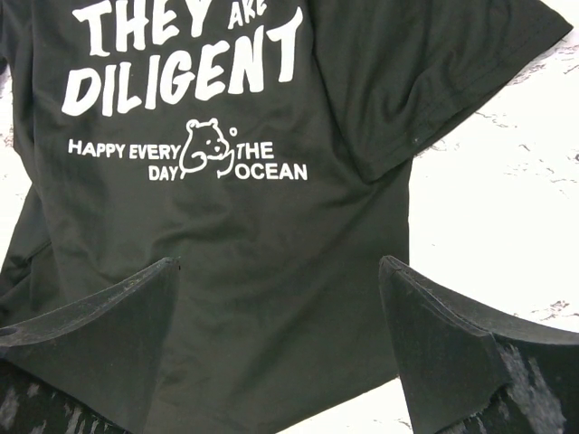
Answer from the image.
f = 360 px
Looking at this photo, what's the depth of the spot at pixel 533,100? Measure in millimetres. Leave out the unit. 229
How far back from the lens is the spot at pixel 190,263? Measure in millimetres. Leave out the unit. 315
Which has the larger distance to the camera, the spot at pixel 261,240 or the spot at pixel 431,214? spot at pixel 261,240
Please estimate how far the spot at pixel 31,213 lies from the spot at pixel 431,214. Measure in millimetres. Leave out the unit. 400
Who's closer to the camera, the spot at pixel 488,51 or the spot at pixel 105,237? spot at pixel 488,51
In three-dimensional space, how far apart are the spot at pixel 261,240 and the spot at pixel 488,51? Measure in millimetres. Leave out the unit. 211
Does the spot at pixel 31,213 lie beyond 300 mm of the camera? yes
